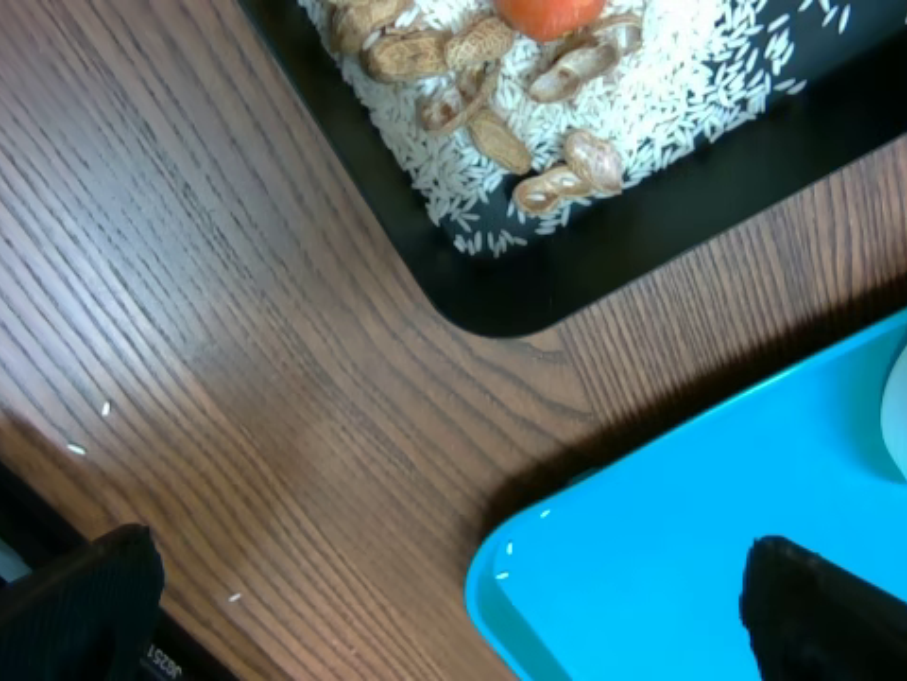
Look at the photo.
How much up-down offset separates the black tray @ <898, 74> from the TCP's approach line in the tool frame? Answer: 6.5cm up.
Estimate the camera's range to the black tray @ <898, 74>. Answer: 17.2cm.
How far apart sideways are the gripper tips and the black tray @ <898, 74>, and in what direction? Answer: 12.7cm to the right.
